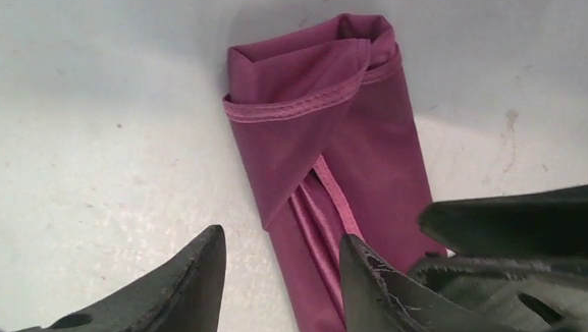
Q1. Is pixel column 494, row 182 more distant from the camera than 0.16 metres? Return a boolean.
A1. True

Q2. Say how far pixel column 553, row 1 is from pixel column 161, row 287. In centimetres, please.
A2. It's about 26.7 centimetres.

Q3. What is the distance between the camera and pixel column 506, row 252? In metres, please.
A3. Close to 0.172 metres.

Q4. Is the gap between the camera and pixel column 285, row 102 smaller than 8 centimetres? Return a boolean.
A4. False

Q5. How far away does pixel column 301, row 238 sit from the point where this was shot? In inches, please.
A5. I'd estimate 8.7 inches.

